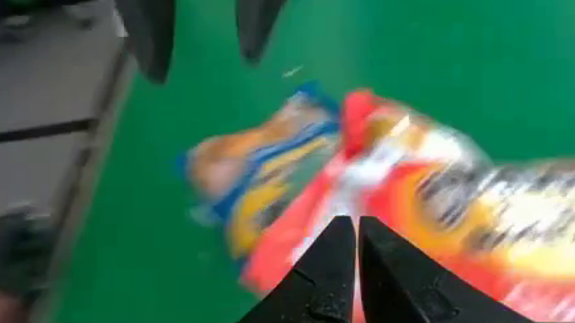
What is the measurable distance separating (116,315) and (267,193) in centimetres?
14.1

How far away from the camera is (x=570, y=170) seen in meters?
0.171

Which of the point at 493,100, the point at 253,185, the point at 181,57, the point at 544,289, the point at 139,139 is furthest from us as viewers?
the point at 181,57

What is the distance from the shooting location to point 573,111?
0.313 metres

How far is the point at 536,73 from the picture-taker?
345 millimetres

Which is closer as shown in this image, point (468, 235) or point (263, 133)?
point (468, 235)

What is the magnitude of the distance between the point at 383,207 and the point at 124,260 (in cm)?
23.7

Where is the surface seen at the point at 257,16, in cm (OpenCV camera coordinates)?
(-1.0, -5.2, 15.5)

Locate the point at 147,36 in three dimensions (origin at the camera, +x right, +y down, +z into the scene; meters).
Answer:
(-0.052, -0.047, 0.164)

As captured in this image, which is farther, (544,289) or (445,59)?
(445,59)

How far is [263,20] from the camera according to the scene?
157 millimetres

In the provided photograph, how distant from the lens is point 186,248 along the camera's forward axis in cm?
32.8

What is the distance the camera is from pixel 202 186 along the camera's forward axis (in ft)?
1.042

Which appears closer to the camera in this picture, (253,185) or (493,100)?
(253,185)

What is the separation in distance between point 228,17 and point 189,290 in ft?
1.106

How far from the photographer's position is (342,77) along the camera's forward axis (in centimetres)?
40.2

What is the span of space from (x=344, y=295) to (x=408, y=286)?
0.035 feet

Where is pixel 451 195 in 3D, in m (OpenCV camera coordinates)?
(0.065, 0.014, 0.165)

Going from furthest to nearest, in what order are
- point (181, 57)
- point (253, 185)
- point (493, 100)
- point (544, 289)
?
1. point (181, 57)
2. point (493, 100)
3. point (253, 185)
4. point (544, 289)

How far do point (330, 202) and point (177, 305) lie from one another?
0.568 feet

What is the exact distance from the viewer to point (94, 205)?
1.254 ft

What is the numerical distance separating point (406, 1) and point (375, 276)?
16.98 inches

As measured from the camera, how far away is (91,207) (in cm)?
38.0
